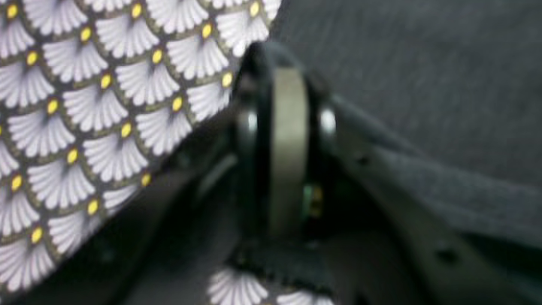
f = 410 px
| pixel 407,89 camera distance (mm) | 207 |
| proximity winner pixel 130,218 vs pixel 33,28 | pixel 130,218 |
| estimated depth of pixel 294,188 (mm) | 97 |
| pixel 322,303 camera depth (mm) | 199 |
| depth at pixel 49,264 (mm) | 193 |
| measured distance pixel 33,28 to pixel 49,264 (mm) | 116 |
